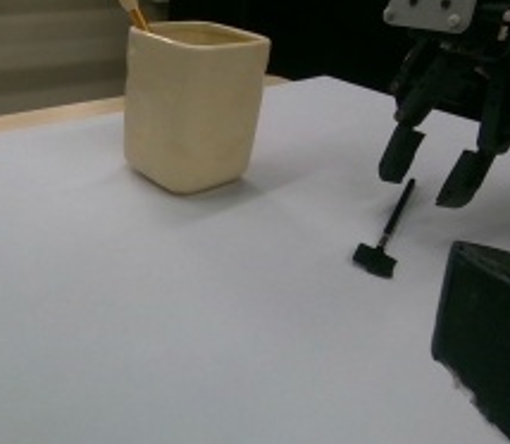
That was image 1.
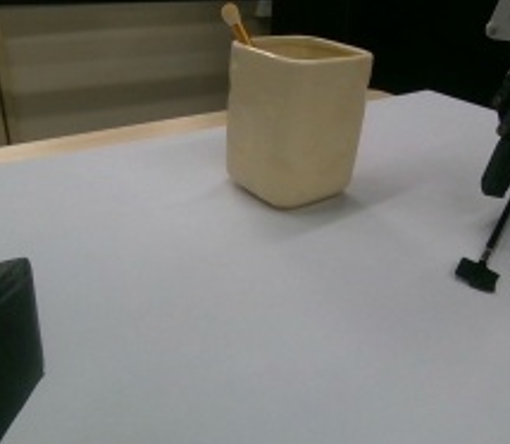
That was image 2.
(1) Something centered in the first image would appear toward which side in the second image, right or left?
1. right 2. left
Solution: 1.
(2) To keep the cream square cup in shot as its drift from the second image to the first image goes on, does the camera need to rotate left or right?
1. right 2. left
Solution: 2.
